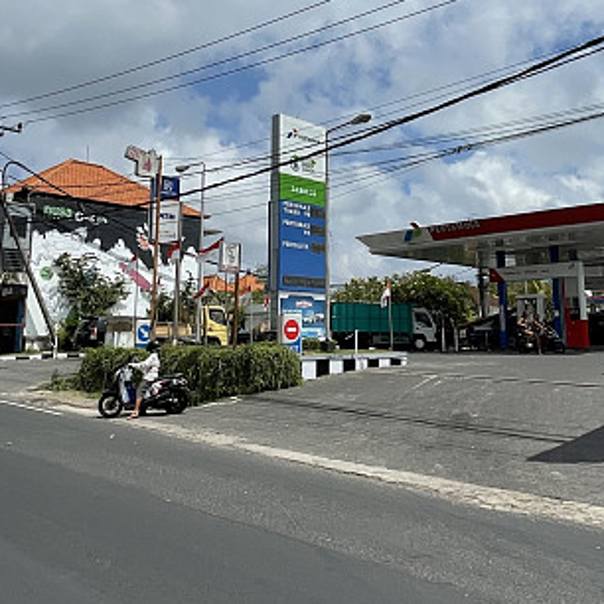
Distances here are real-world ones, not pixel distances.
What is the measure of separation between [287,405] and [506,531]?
9948mm

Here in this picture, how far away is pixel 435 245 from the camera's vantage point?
3651cm

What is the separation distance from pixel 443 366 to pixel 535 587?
725 inches

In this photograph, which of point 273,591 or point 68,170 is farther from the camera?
point 68,170

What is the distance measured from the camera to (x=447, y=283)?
174 ft

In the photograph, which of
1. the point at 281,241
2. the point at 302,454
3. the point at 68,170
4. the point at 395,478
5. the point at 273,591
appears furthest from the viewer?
the point at 68,170

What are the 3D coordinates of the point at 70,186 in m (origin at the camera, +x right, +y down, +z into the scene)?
(-11.81, -5.97, 43.39)

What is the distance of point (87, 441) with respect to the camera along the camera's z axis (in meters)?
12.9

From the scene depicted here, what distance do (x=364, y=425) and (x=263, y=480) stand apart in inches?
193

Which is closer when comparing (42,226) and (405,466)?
(405,466)

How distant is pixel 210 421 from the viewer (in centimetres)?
1595

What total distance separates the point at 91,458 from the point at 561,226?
23.6 metres

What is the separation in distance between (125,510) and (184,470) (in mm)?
2307

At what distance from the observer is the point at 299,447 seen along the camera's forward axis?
42.0ft

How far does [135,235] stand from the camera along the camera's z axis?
141 feet

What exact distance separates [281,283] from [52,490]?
12567mm

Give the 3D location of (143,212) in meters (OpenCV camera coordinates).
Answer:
(-8.31, -4.79, 44.61)

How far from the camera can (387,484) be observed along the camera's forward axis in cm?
985

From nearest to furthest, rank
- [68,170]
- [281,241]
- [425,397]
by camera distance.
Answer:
1. [425,397]
2. [281,241]
3. [68,170]

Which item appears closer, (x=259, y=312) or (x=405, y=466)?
(x=405, y=466)

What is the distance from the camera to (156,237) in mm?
22043

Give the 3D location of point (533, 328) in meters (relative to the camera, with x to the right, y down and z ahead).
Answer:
(9.17, 1.00, 33.39)

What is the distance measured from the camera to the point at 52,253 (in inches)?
1594
